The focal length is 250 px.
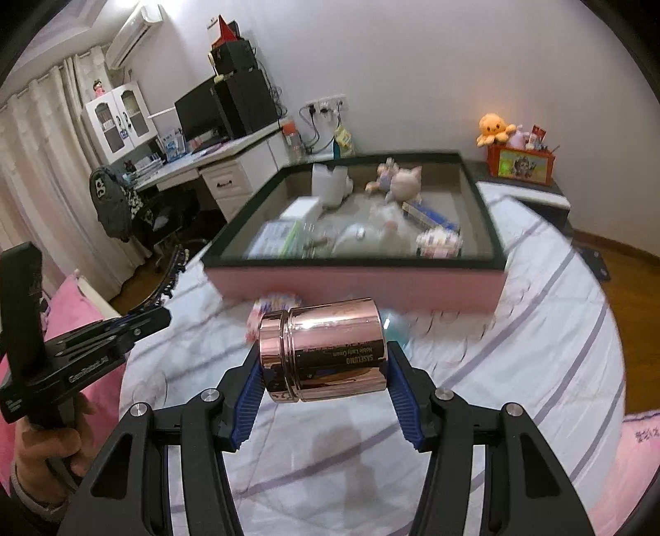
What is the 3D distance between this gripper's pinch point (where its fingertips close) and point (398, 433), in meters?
0.077

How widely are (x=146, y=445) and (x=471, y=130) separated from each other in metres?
1.440

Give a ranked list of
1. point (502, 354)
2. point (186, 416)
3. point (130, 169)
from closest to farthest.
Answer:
point (186, 416) → point (502, 354) → point (130, 169)

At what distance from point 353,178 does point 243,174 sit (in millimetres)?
909

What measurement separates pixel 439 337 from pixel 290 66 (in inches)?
60.34

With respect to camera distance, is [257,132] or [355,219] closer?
[355,219]

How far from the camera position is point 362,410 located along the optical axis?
6.20 inches

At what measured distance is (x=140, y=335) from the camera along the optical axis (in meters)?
0.158

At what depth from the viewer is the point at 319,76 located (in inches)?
40.84

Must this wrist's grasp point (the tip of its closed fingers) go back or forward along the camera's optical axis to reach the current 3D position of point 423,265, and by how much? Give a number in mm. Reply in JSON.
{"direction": "forward", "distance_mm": 37}

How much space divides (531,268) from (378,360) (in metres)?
0.210

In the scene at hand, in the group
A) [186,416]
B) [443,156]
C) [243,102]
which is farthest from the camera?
[243,102]

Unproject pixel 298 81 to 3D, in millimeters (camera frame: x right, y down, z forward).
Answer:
(-148, -1126, 1094)

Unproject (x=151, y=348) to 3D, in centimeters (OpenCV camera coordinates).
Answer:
(-20.6, 7.8, 24.5)

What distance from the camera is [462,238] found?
9.61 inches

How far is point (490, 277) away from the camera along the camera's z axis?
0.153 meters

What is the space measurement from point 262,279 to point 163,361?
14.7cm

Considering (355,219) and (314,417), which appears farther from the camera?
(355,219)

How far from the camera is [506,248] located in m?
0.215

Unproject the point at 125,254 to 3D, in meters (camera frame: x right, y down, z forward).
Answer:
(-1.961, -0.282, 1.926)

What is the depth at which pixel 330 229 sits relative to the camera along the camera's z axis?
311mm

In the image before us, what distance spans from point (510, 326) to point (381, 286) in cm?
11.4

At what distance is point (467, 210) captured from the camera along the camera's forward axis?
0.868ft

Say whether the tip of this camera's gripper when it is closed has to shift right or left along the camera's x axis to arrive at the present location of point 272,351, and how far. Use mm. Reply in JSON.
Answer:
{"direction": "left", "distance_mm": 22}

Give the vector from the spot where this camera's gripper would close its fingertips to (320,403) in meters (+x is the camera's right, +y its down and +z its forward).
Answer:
(-0.004, 0.050, 0.039)

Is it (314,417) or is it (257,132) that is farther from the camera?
(257,132)

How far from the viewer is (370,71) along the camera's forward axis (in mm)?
929
